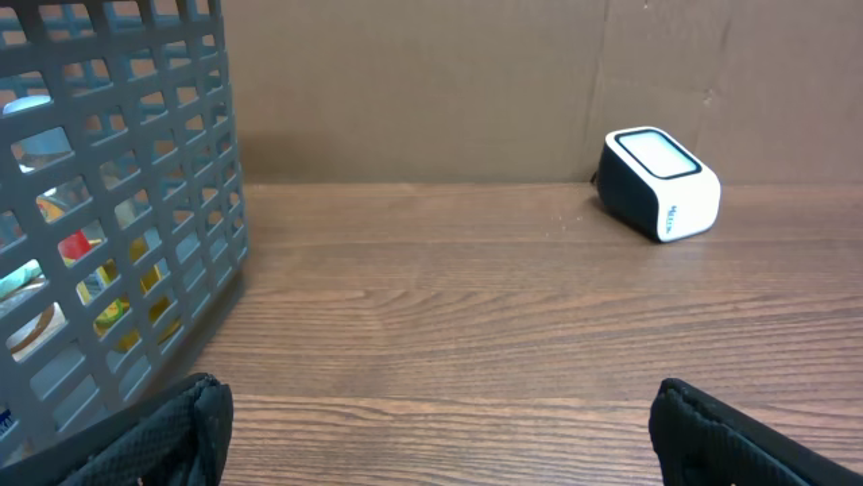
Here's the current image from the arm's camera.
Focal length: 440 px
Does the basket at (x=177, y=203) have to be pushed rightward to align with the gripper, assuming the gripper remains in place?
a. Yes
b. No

a. Yes

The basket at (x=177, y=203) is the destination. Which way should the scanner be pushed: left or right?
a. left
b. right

a. left

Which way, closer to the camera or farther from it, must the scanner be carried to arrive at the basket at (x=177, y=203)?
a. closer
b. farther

a. closer

